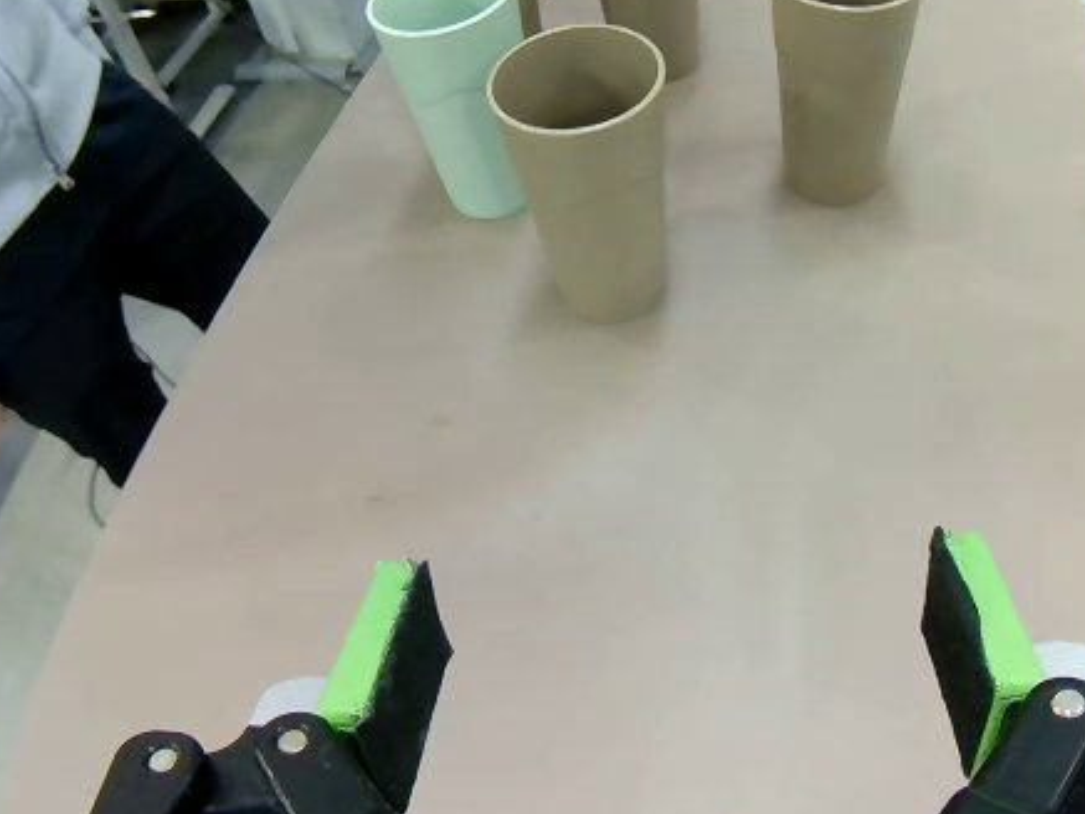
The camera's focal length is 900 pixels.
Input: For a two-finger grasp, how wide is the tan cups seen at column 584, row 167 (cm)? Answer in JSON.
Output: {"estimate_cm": 7.4}
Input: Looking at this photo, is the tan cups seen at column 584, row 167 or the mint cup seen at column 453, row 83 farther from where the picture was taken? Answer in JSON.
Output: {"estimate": "mint cup"}
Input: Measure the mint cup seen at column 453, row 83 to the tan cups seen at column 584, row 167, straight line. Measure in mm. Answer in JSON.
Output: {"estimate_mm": 125}
